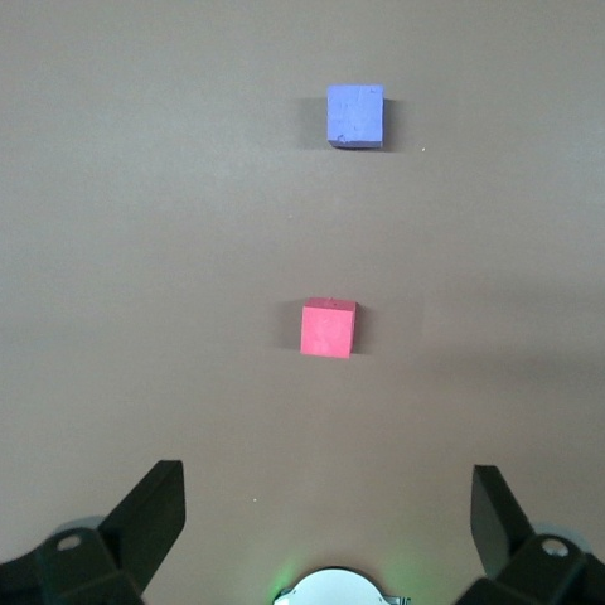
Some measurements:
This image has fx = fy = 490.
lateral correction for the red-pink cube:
Left 0.029m
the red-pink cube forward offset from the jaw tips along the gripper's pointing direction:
0.423m
